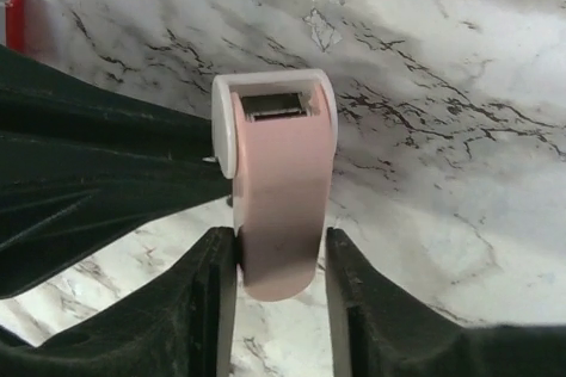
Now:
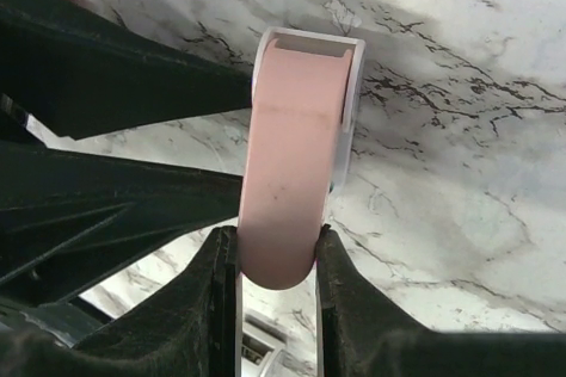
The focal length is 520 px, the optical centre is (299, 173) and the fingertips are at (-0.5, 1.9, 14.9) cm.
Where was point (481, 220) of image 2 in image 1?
[449, 242]
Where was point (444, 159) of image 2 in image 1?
[416, 179]
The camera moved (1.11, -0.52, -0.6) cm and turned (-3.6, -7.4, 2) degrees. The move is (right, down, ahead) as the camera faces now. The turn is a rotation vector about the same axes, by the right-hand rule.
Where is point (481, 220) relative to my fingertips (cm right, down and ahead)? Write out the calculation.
Same point in image 1: (449, 242)
Lens distortion: small
Without the rotation = (449, 242) rotated by (3.6, 7.4, -2) degrees = (526, 205)
Shift in x = 526 - 481 = 45 px
Pixels from centre = 526 - 299 = 227 px
Depth = (focal length × move right - pixels from centre × move ahead) / shift = (520 × 1.11 - 227 × (-0.6)) / 45 = (577.2 - (-136.2)) / 45 = 713.4 / 45 = 15.9 cm
Right of the camera = (x - centre x) × depth / focal length = (481 - 299) × 15.9 / 520 = 5.6 cm
Down from the camera = (y - centre y) × depth / focal length = (220 - 173) × 15.9 / 520 = 1.4 cm
From the fingertips = (right, down, depth) - fingertips = (5.6, 1.4, 15.9) - (-0.5, 1.9, 14.9) = (6.1, -0.5, 1.0) cm
Between the fingers? no
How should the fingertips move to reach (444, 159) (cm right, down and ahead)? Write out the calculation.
Same point in image 1: (416, 179)
Lens distortion: small
Without the rotation = (416, 179) rotated by (3.6, 7.4, -2) degrees = (489, 140)
Shift in x = 489 - 444 = 45 px
Pixels from centre = 489 - 299 = 190 px
Depth = (focal length × move right - pixels from centre × move ahead) / shift = (520 × 1.11 - 190 × (-0.6)) / 45 = (577.2 - (-114)) / 45 = 691.2 / 45 = 15.4 cm
Right of the camera = (x - centre x) × depth / focal length = (444 - 299) × 15.4 / 520 = 4.3 cm
Down from the camera = (y - centre y) × depth / focal length = (159 - 173) × 15.4 / 520 = -0.4 cm
From the fingertips = (right, down, depth) - fingertips = (4.3, -0.4, 15.4) - (-0.5, 1.9, 14.9) = (4.8, -2.3, 0.5) cm
Between the fingers? no
